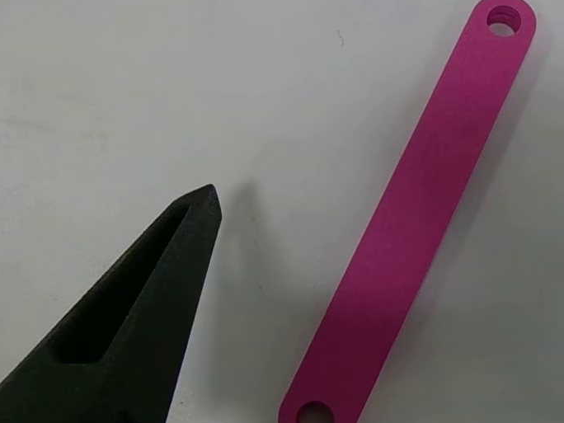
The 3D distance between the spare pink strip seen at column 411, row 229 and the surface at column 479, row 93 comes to 4.2 cm.
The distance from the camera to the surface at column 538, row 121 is 13.6 cm.
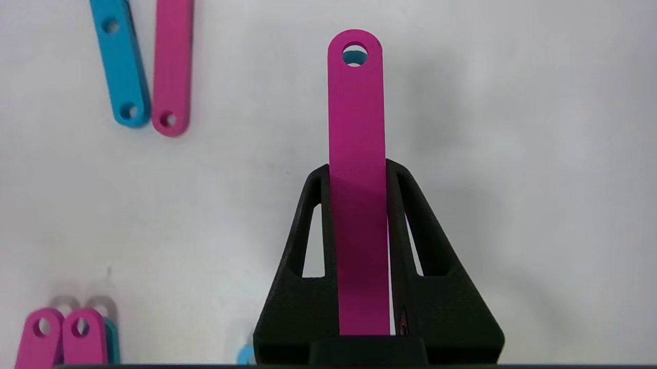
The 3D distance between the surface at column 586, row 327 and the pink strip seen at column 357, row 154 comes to 14.8 cm.
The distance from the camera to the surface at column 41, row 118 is 18.9 cm.
